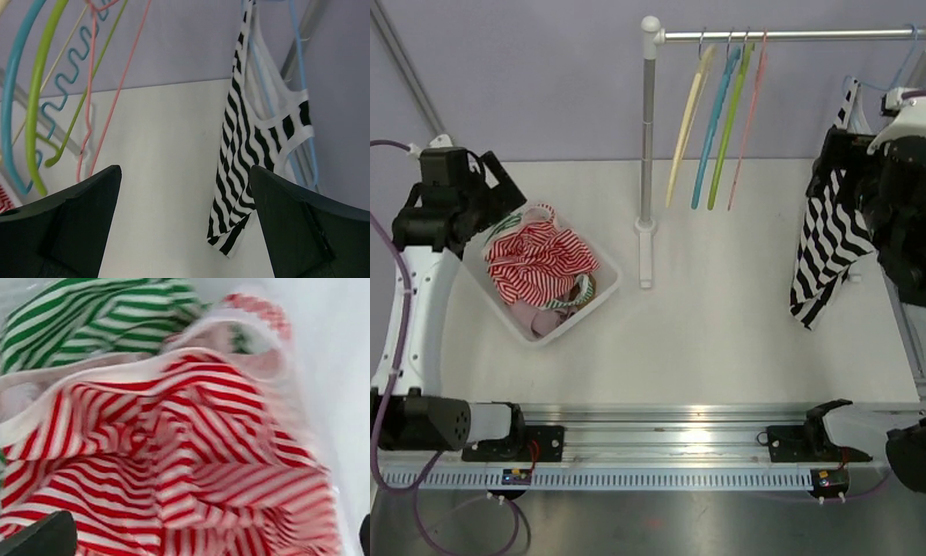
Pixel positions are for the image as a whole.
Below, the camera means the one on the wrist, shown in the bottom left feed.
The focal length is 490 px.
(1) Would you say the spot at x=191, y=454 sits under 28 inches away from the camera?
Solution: yes
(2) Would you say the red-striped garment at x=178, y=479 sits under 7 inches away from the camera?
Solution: no
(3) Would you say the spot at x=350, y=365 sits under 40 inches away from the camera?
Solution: yes
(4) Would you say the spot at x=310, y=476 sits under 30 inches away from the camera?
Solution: yes
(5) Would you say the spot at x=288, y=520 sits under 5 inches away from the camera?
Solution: no
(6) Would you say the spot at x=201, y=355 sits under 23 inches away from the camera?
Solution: yes
